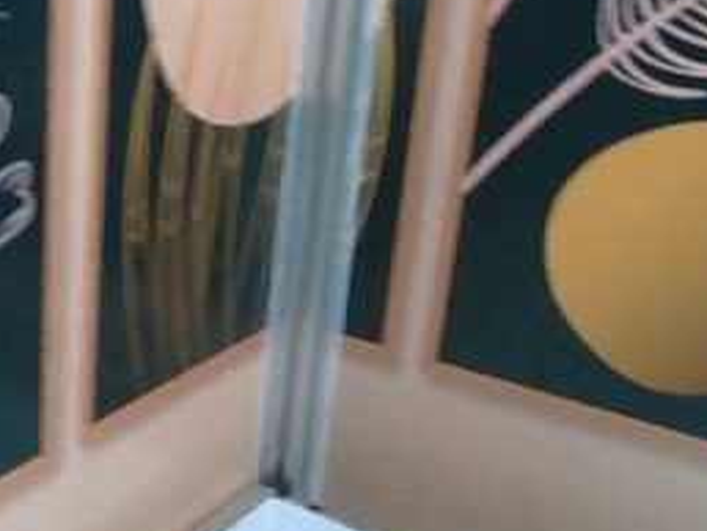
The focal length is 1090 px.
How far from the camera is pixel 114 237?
2.002 ft

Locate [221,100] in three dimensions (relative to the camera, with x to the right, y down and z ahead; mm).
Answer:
(-84, -103, 681)

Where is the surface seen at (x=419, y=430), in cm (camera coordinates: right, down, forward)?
(4.8, 12.5, 82.6)

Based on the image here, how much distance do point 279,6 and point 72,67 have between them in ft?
0.685

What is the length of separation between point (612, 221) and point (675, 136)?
0.220ft

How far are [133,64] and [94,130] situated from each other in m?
0.045

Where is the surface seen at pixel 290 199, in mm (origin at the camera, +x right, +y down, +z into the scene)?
(-47, -47, 789)

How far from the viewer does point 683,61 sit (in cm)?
68.5

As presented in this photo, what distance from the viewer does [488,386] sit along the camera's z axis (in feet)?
2.604

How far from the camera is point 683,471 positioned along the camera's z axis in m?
0.745

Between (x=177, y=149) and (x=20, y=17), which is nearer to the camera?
(x=20, y=17)

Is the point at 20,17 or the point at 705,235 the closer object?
the point at 20,17

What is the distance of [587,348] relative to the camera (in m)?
0.755

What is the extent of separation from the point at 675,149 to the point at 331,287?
26.0 cm

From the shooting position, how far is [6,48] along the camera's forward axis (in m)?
0.497

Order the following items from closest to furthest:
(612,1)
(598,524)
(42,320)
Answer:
(42,320) → (612,1) → (598,524)

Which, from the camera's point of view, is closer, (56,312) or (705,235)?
(56,312)

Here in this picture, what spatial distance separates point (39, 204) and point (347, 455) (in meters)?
0.395

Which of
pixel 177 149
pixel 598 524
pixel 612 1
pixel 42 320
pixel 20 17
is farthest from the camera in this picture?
pixel 598 524

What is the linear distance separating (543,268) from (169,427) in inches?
10.84

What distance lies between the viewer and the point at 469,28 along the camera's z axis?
737 mm

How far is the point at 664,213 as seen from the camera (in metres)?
0.712

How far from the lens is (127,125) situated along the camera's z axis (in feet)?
1.955
